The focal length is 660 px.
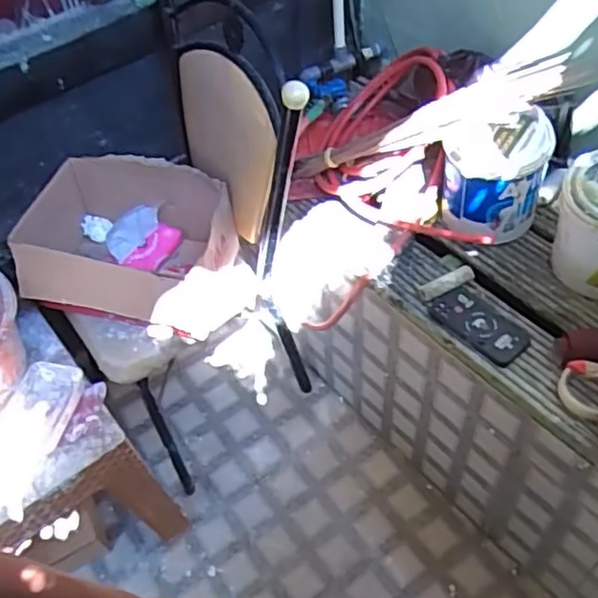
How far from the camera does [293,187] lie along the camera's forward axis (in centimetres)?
138.6

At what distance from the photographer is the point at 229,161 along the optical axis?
4.038 feet

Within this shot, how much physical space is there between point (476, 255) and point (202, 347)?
0.807 metres

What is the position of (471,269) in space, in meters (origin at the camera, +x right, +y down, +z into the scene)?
(0.313, -0.054, 1.216)

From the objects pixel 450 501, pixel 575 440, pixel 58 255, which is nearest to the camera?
pixel 575 440

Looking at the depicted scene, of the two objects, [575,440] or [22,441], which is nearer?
[575,440]

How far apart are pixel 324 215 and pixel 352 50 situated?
0.406m

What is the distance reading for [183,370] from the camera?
175.6 centimetres

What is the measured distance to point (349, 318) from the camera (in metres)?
1.370

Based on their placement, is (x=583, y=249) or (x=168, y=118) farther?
(x=168, y=118)

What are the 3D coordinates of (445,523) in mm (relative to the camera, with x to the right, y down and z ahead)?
(324, 499, 1478)

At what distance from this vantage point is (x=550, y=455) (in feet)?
3.534

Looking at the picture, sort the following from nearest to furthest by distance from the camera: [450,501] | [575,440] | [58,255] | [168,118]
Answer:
[575,440], [58,255], [168,118], [450,501]

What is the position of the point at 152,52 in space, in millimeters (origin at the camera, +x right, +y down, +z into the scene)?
(-259, -435, 1162)

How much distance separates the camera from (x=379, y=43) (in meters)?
1.502

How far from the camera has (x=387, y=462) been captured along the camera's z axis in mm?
1588

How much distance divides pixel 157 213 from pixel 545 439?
2.645 ft

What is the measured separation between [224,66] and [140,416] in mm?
900

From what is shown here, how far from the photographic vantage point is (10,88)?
1066mm

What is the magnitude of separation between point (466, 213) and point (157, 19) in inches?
25.24

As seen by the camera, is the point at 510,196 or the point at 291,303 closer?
the point at 510,196

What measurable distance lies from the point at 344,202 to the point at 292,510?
2.340ft

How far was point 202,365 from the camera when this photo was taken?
1770mm
